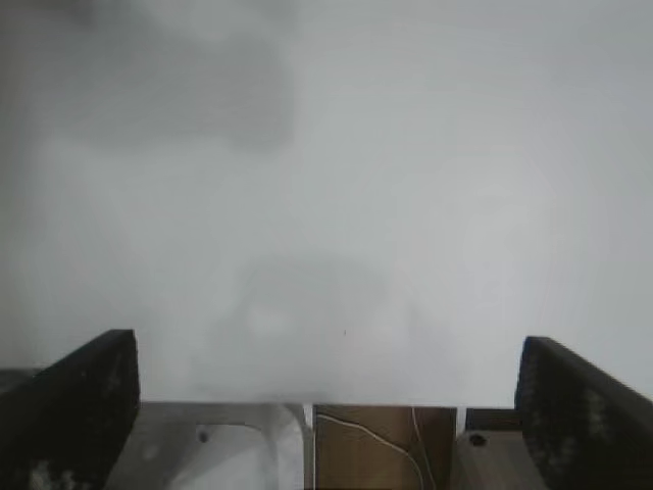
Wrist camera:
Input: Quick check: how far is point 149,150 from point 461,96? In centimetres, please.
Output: about 18.1 cm
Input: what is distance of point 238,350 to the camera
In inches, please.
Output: about 12.6 in
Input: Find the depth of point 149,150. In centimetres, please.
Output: about 30.2 cm
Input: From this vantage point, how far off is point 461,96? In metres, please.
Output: about 0.298 m
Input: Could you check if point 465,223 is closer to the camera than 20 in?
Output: yes
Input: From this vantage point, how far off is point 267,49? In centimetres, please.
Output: about 29.5 cm
